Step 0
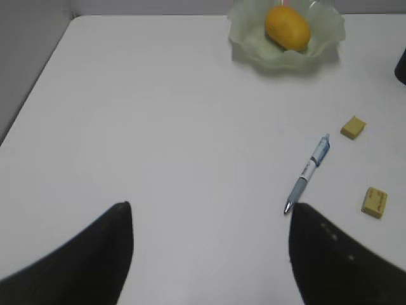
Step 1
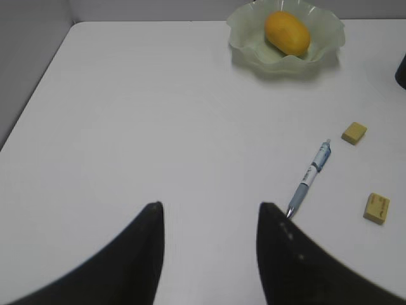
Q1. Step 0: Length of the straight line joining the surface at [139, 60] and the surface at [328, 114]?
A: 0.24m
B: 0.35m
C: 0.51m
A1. B

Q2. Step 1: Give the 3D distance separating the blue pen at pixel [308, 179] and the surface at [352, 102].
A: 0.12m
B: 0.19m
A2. B

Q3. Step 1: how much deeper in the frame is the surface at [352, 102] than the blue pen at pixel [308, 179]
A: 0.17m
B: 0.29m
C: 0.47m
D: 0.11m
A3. D

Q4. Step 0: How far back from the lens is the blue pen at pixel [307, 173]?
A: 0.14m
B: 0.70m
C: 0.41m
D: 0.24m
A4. C

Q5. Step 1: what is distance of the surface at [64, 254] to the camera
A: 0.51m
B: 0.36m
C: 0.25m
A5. B

